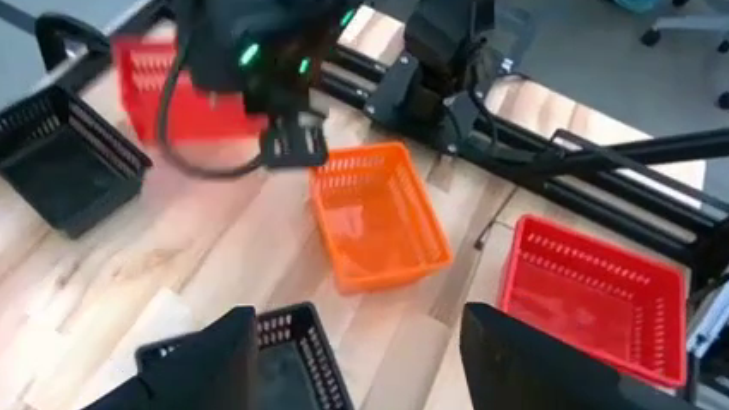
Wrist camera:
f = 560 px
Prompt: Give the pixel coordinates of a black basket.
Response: [287, 374]

